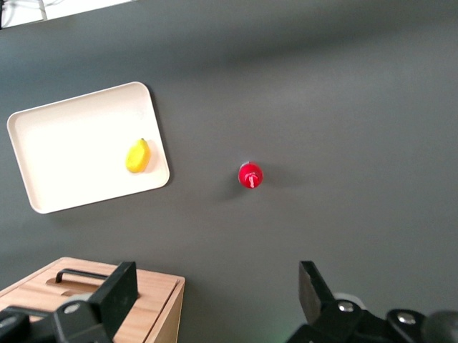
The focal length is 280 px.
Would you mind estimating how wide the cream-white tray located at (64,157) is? approx. 26.8 centimetres
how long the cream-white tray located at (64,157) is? approx. 37.6 centimetres
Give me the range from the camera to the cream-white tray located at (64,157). approx. 69.5 centimetres
